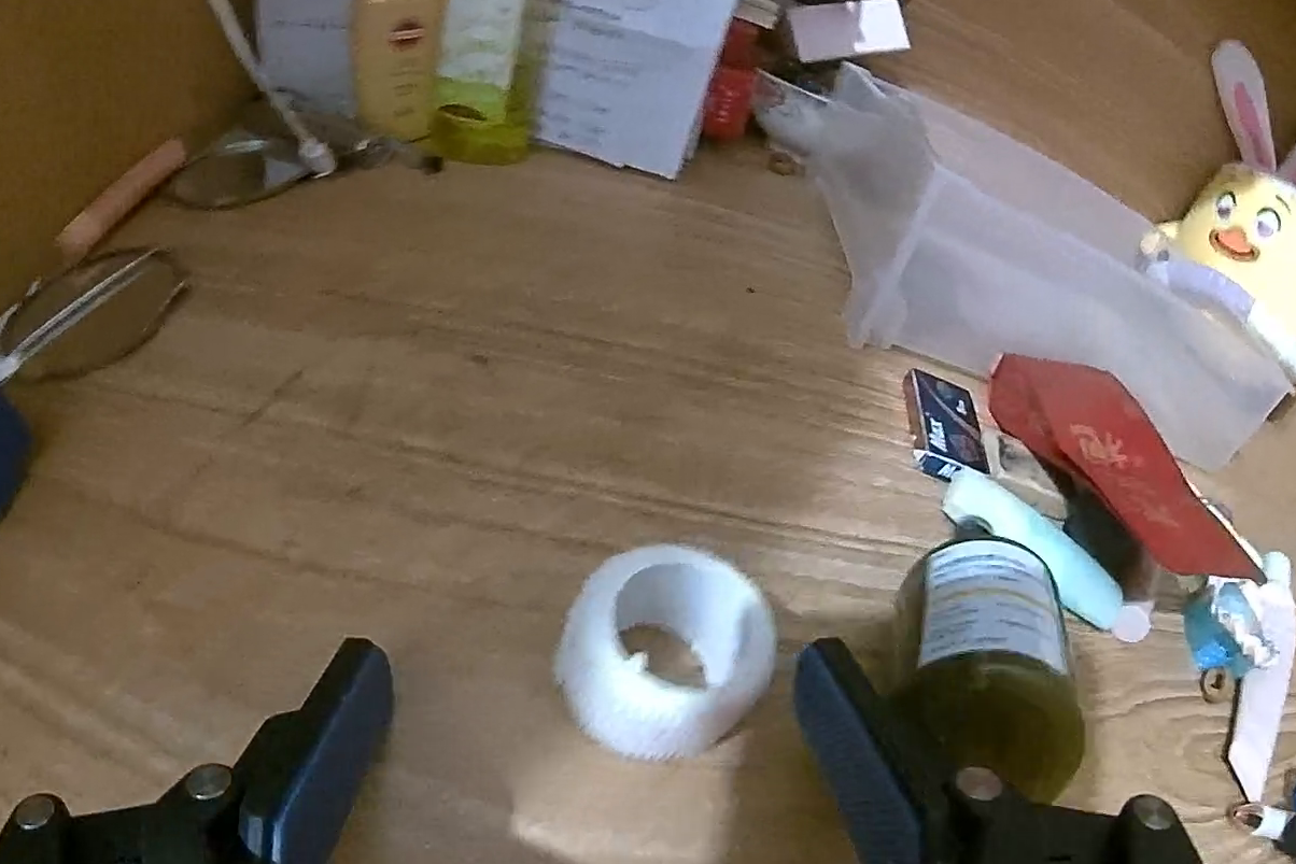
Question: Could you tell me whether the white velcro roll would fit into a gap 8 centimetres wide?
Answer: Yes.

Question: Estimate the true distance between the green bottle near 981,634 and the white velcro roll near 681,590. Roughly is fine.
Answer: 6 centimetres.

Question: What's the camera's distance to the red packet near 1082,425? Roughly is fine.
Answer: 18 centimetres.

